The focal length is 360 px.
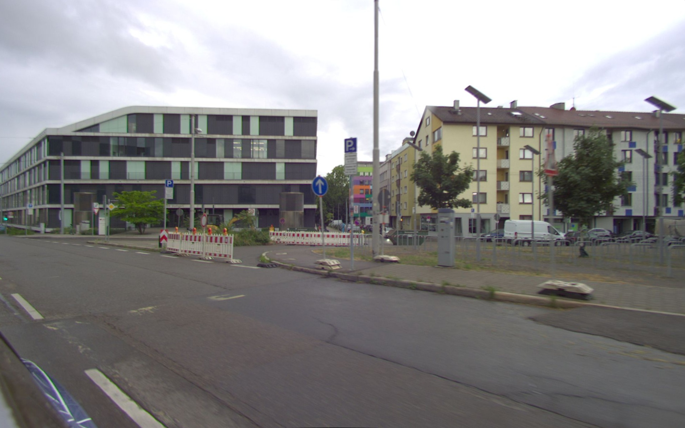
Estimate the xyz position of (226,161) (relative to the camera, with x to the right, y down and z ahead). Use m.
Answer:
(-17.66, -7.98, 56.65)

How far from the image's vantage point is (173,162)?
56.1 metres

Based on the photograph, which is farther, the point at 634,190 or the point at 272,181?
the point at 272,181

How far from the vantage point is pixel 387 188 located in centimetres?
7755

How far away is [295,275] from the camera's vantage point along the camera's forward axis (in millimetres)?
11509

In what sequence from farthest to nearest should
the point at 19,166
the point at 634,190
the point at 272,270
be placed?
the point at 19,166 → the point at 634,190 → the point at 272,270

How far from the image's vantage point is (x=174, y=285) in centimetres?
1046

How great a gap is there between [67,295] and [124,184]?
2109 inches

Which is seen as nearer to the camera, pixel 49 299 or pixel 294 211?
pixel 49 299

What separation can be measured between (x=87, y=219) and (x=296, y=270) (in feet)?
158

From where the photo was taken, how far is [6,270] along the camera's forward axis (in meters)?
15.8

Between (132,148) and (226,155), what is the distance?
14.6m

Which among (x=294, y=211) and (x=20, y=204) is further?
(x=20, y=204)

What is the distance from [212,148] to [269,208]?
534 inches

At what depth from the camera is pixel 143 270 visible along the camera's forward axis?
577 inches

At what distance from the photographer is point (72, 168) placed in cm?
5473

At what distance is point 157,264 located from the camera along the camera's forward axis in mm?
18342

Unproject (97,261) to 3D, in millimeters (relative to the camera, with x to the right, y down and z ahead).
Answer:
(-13192, 2616, 19581)

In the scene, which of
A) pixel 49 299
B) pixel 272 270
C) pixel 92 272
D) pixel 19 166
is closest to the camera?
pixel 49 299

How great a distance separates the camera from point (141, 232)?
44.6 m

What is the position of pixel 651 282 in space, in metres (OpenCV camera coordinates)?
(8.28, 1.80, 9.39)

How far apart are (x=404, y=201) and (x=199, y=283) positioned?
55.2 m

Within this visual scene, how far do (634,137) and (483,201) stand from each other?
68.6 feet
